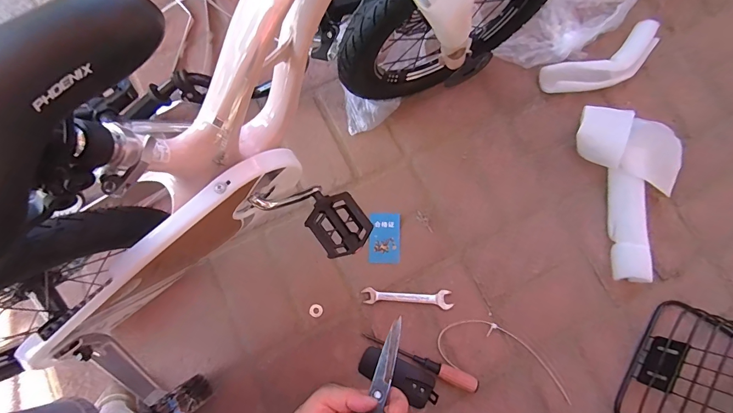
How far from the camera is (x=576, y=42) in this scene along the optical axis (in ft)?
2.32

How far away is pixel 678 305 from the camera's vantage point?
628 mm

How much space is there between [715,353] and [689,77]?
512 millimetres

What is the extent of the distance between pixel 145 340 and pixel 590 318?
0.76 meters

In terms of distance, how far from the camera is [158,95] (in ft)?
2.04

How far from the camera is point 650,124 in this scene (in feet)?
2.27

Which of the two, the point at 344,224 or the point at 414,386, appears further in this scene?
the point at 414,386

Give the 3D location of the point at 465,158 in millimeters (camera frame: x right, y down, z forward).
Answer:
(185, -88, 690)

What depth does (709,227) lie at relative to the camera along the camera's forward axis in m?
0.67

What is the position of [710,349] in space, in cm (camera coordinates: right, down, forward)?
(50.7, 21.1, 53.9)

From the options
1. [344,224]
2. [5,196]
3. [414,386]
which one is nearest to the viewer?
[5,196]

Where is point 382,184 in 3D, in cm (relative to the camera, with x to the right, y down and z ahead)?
(3.0, -4.0, 67.5)

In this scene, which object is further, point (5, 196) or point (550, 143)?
point (550, 143)

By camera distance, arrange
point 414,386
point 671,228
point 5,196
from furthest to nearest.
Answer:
1. point 671,228
2. point 414,386
3. point 5,196

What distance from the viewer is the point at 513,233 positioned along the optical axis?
663 mm

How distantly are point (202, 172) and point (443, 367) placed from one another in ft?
1.55

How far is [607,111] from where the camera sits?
66.3cm

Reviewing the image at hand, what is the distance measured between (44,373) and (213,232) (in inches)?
18.01

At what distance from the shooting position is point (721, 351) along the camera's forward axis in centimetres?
52.6

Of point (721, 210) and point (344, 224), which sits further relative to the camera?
point (721, 210)

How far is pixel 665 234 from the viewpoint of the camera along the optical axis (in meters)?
0.67

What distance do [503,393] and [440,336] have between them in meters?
0.14

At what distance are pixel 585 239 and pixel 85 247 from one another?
29.38 inches
